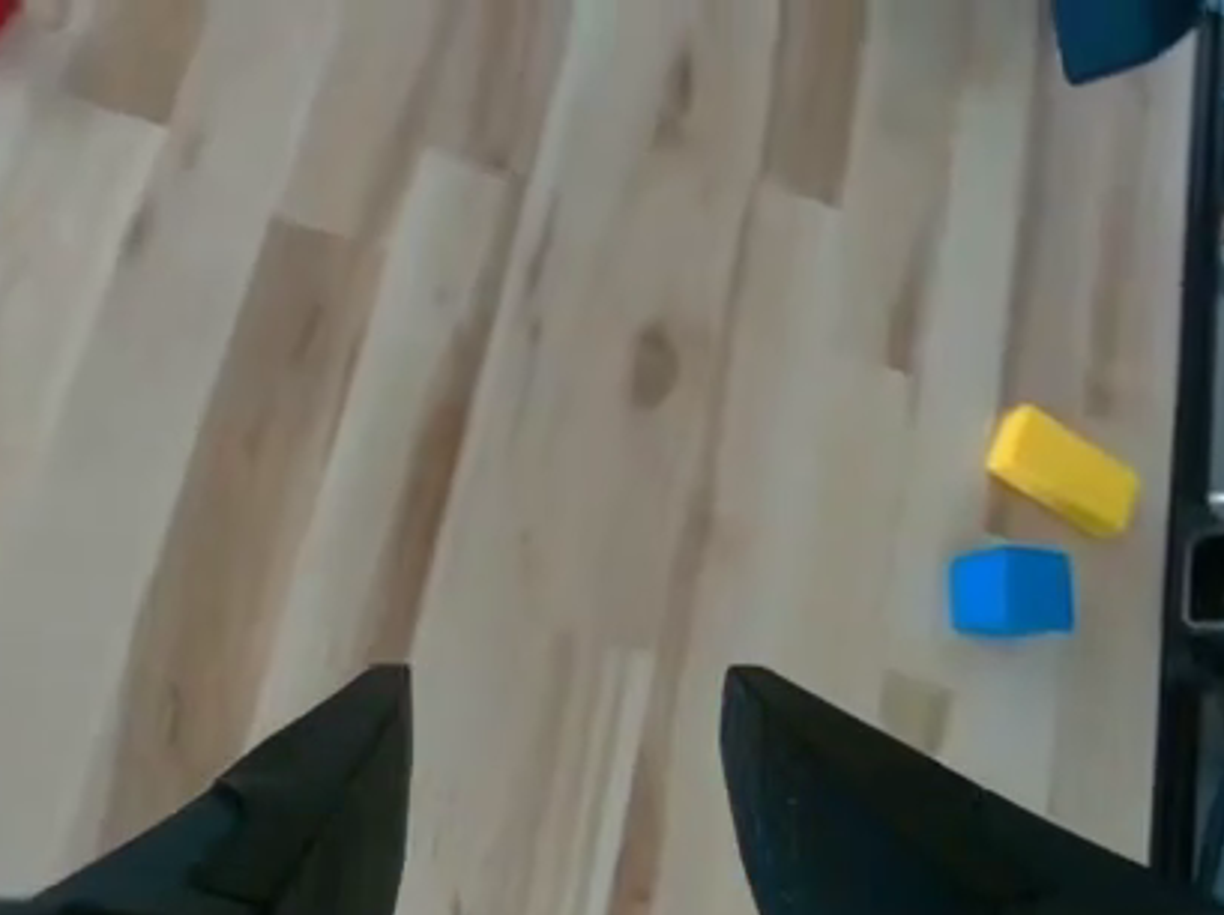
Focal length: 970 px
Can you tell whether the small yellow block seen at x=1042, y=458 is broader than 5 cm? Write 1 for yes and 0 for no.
0

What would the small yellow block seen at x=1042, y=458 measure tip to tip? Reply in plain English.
Roughly 6.8 cm at its longest.

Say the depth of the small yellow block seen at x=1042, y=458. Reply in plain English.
40.2 cm from the camera.

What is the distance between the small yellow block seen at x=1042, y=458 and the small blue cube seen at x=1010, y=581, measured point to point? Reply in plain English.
Best guess: 6.9 cm.

